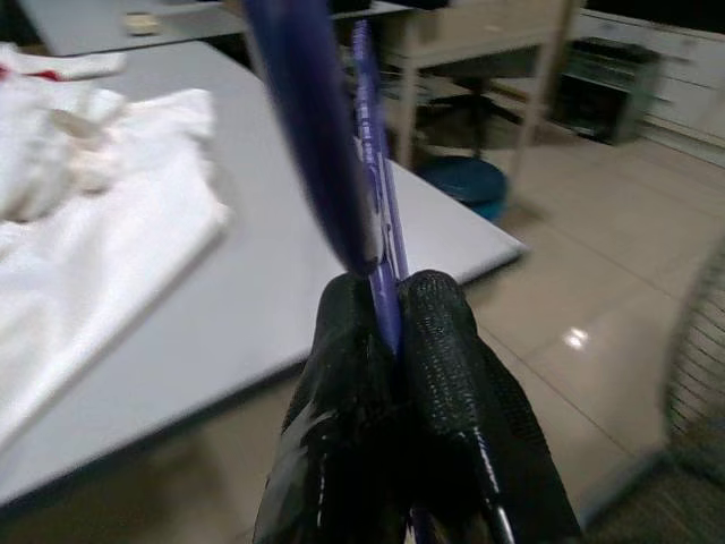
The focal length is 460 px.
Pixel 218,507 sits 0.827 m from the camera.
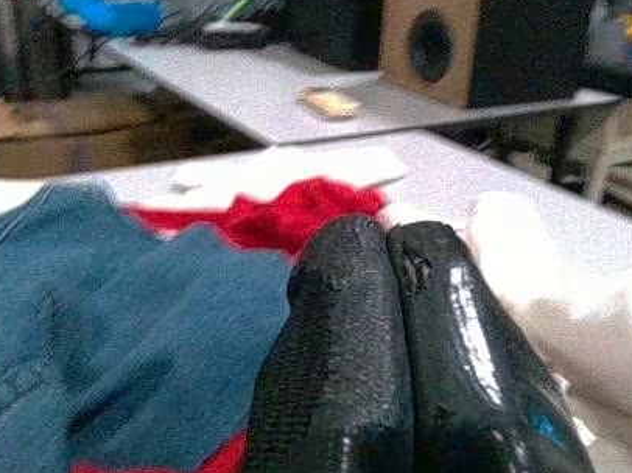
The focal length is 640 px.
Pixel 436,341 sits 0.065 m from the camera.
